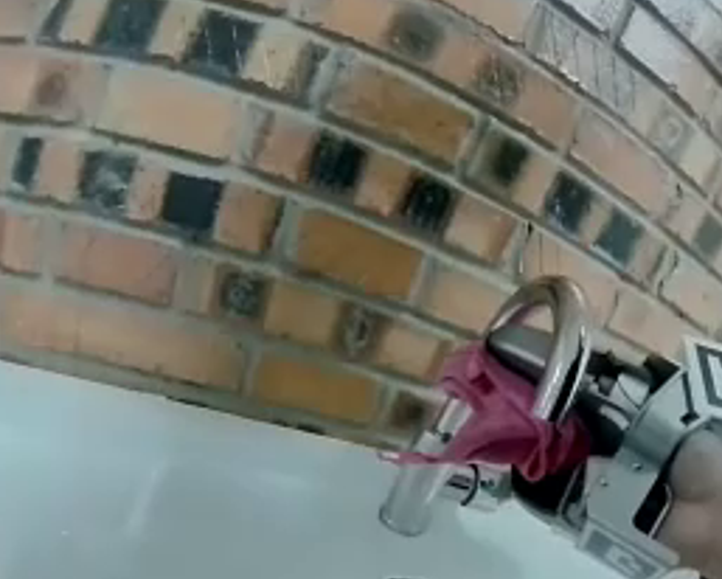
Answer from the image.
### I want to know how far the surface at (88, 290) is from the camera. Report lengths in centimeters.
36.5cm

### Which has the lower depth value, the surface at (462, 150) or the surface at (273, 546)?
the surface at (273, 546)

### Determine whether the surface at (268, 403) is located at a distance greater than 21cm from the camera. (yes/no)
yes

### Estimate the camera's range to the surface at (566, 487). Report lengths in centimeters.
23.0cm

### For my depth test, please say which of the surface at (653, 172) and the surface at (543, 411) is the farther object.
the surface at (653, 172)

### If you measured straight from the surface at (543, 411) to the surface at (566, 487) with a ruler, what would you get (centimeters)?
7.9cm

